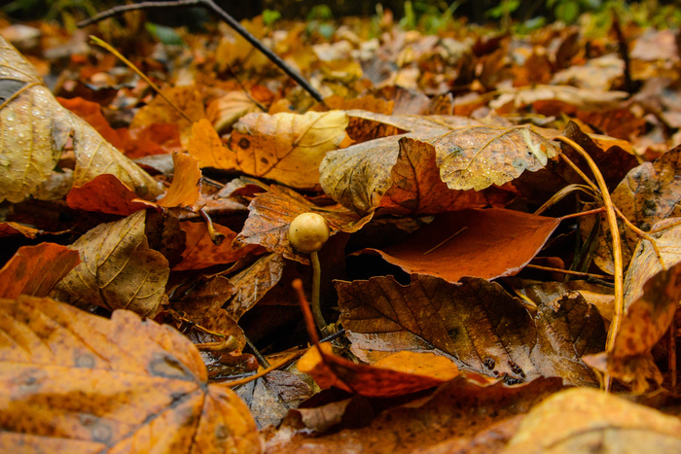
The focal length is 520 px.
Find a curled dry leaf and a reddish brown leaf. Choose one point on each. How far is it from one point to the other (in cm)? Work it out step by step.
Curled dry leaf: pixel (470, 327), depth ≈ 15.0 cm
Reddish brown leaf: pixel (473, 244), depth ≈ 17.5 cm
Gap in the image plane ≈ 2.4 cm
Depth gap = 17.5 − 15.0 = 2.5 cm
Distance = √(gap in the image plane² + depth gap²) = √(2.4² + 2.5²) = 3.5 cm
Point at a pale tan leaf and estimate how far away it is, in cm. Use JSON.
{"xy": [117, 268], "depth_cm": 16.2}
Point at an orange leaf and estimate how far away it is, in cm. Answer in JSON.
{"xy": [362, 376], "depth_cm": 12.0}
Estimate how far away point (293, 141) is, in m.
0.216
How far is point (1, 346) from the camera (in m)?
0.119
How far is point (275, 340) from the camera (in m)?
0.177
